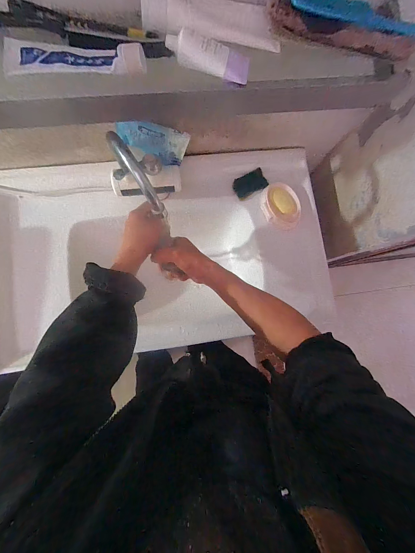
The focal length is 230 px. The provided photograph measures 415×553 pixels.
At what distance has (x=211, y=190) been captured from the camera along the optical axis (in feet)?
1.967

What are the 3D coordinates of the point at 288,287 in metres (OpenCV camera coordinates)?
(0.213, 0.028, 0.600)

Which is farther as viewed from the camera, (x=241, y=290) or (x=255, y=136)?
(x=255, y=136)

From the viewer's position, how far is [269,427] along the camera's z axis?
0.334 meters

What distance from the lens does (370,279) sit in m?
1.314

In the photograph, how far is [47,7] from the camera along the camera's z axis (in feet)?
0.873

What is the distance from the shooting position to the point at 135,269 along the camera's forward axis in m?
0.398

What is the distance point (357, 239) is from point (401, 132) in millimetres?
231

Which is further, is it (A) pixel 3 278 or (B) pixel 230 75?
(A) pixel 3 278

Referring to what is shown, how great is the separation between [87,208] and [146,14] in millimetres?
420

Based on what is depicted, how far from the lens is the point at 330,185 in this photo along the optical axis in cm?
65.2

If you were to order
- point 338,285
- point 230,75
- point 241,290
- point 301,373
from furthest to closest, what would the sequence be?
point 338,285 → point 241,290 → point 301,373 → point 230,75

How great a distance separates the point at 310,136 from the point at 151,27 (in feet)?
2.020

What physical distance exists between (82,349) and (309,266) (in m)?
0.529

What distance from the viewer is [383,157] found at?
47.4 cm

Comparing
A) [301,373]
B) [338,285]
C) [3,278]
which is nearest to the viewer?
[301,373]

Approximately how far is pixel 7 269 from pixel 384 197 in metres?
0.851

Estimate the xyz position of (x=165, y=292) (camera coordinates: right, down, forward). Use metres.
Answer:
(-0.112, 0.044, 0.622)

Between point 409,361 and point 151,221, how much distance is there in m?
1.734

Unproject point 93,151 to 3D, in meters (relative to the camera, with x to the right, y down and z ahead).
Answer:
(-0.251, -0.278, 0.511)

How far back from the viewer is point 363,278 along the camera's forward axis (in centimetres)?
133.3

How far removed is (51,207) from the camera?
0.568m

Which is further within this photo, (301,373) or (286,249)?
(286,249)
